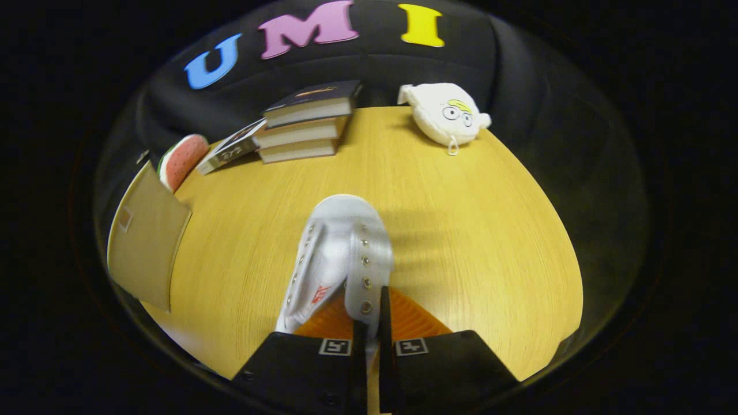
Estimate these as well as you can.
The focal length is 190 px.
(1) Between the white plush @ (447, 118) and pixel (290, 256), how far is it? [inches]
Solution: Estimated: 13.6 inches.
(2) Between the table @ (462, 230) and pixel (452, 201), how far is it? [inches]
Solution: Estimated: 2.1 inches.
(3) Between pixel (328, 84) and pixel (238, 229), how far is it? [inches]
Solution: Estimated: 18.7 inches.
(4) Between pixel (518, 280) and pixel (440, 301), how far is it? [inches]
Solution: Estimated: 3.9 inches.
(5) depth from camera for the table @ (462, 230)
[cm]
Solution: Approximately 20.9 centimeters.
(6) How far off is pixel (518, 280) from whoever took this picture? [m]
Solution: Approximately 0.155 meters.
